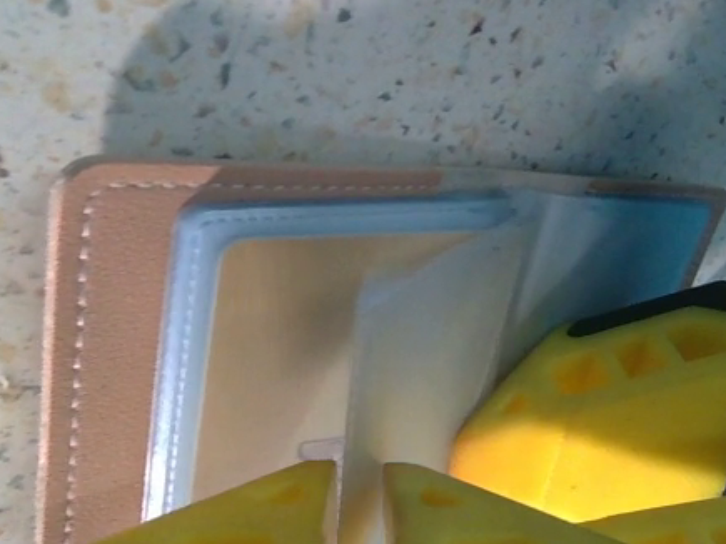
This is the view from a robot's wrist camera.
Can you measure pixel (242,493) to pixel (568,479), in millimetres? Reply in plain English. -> It's about 72mm.
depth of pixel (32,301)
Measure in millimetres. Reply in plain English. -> 79mm.
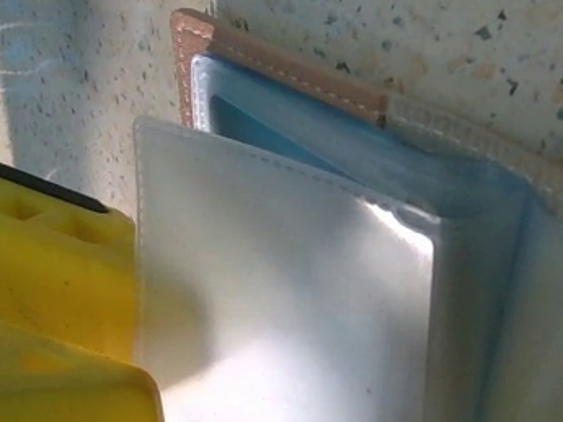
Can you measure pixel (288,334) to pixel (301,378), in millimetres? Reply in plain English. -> It's about 8mm.
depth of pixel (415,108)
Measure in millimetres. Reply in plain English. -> 85mm.
